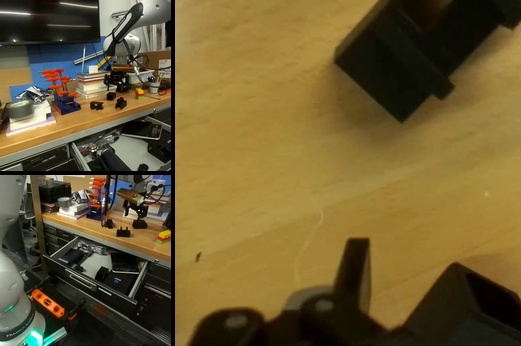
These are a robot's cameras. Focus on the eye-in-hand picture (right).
Q: The surface at (396,243) or the hollow black block located at (473,320): which one is nearer the camera?
A: hollow black block located at (473,320)
Q: Tell me how far into the scene the surface at (426,187) sits, measured from the camera. I need it in meters. Number only.
A: 0.230
Q: Along the viewing direction, how far away is the surface at (183,132) (meters)? Number only.
A: 0.221
Q: Tell me how far it is between the surface at (333,5) and the surface at (426,187). I need it in meters. Number only.
A: 0.090
Q: how much deeper in the frame is the surface at (333,5) than the surface at (329,303)
I need it in meters. Number only.
A: 0.083
Q: How far from the camera would you say the surface at (190,49) is (meters)? Number only.
A: 0.207
Q: how far the hollow black block located at (473,320) from the surface at (329,303)
I need it in meters. Number only.
A: 0.110
Q: If you measured straight from the surface at (439,171) to the surface at (396,243) with a ruler, what would you get (meters)? Number only.
A: 0.043
